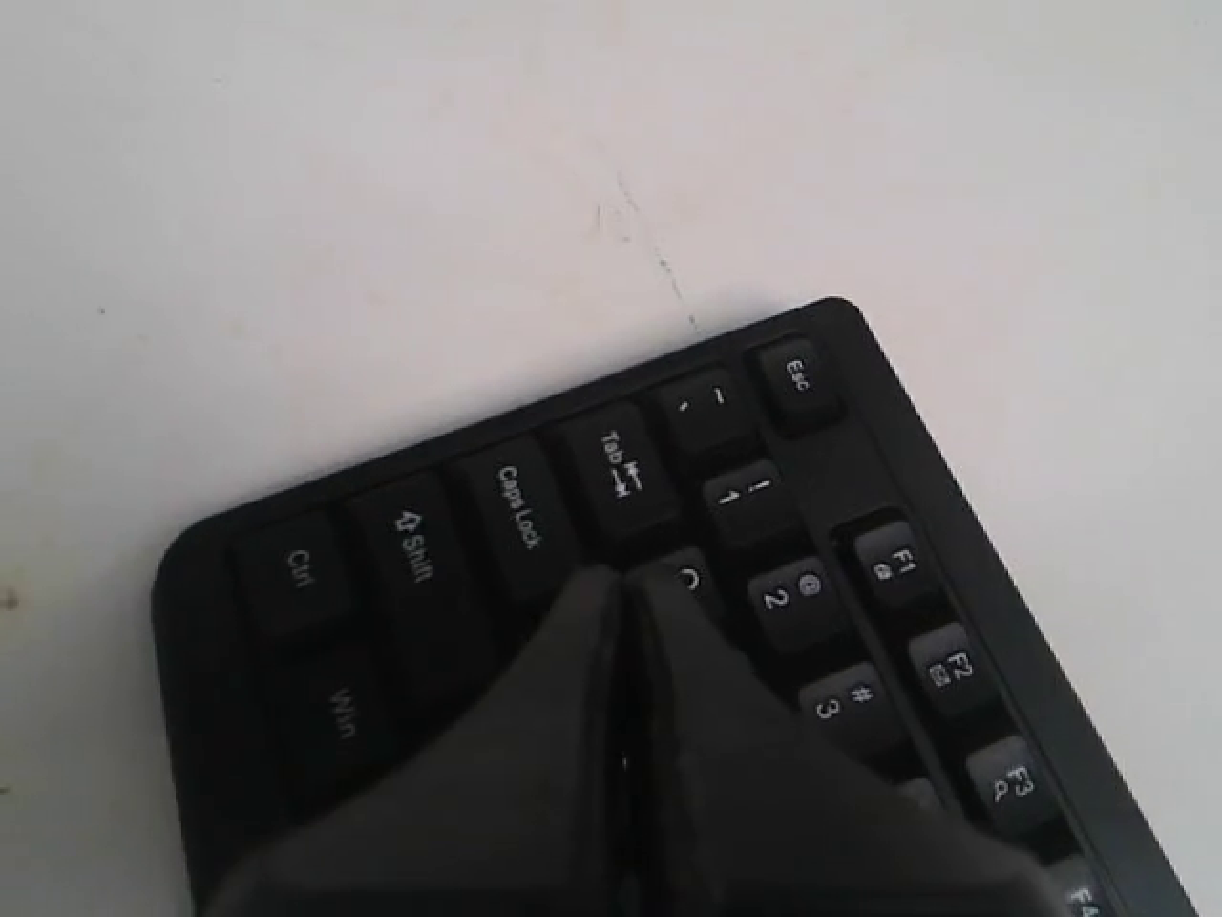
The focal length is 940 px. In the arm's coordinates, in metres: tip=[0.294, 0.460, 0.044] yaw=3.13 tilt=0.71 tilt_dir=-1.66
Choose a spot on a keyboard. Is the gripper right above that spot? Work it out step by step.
Keyboard: pixel (337, 612)
Spot straight below the gripper: (592, 706)
Offset right in the image ≈ -0.044 m
Offset up in the image ≈ 0.013 m
Image right, in the arm's axes = (cos(yaw), sin(yaw)) = (cos(3.13), sin(3.13)) = (-1.000, 0.012)
Image up, in the arm's axes = (-sin(yaw), cos(yaw)) = (-0.012, -1.000)
Move = offset right × image right + offset up × image up = -0.044 × (-1.000, 0.012) + 0.013 × (-0.012, -1.000) = (0.044, -0.014) m
Target = tip + move = (0.294, 0.460) + (0.044, -0.014) = (0.338, 0.446) m
Distance to move = √(0.044² + (-0.014)²) = 0.046 m
Lined up (within 0.02 m)? 0.046 ≥ 0.02, so no
